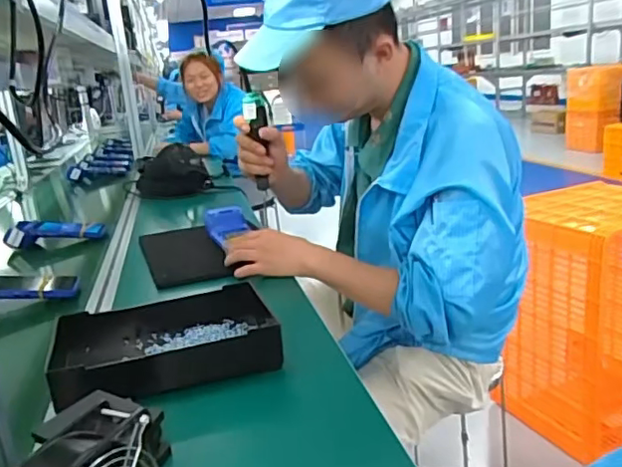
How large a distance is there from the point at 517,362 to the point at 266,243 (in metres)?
1.011

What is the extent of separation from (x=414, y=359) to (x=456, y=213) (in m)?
0.293

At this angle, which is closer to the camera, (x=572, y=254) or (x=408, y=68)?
(x=408, y=68)

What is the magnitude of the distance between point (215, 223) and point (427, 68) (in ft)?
1.608

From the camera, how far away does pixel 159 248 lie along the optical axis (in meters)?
1.154

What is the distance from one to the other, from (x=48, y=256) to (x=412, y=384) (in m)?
0.834

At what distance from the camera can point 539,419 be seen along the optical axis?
5.251 ft

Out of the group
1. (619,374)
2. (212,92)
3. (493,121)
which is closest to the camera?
(493,121)

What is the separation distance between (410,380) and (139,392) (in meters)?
0.511

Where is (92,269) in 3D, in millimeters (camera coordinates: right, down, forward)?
(-494, 81, 1280)

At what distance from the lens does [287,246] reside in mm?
951

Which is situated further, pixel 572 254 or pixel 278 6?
pixel 572 254

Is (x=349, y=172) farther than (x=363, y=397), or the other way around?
(x=349, y=172)

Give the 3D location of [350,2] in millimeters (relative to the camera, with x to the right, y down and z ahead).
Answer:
(54, -315, 797)

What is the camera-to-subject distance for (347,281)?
3.050 feet

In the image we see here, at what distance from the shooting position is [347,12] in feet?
2.627

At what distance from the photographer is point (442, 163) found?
0.859m

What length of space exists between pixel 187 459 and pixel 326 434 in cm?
13.5

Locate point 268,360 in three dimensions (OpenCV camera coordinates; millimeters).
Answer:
(-49, 144, 651)

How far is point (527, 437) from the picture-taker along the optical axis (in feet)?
5.125

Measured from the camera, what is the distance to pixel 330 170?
119.6cm

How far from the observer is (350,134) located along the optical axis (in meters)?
1.020

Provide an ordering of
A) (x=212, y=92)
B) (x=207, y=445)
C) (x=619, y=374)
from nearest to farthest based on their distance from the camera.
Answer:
(x=207, y=445) < (x=619, y=374) < (x=212, y=92)
